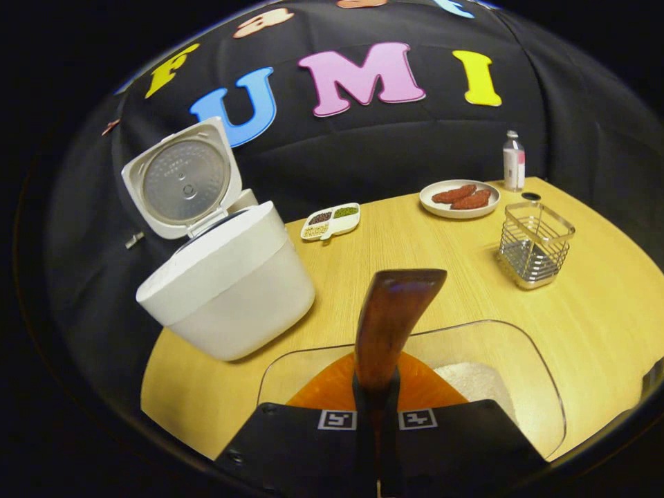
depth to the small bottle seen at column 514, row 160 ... 370 millimeters
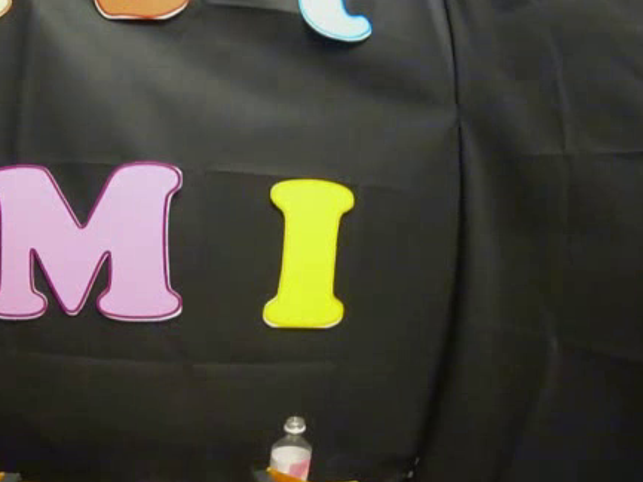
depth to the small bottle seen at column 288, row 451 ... 610 millimeters
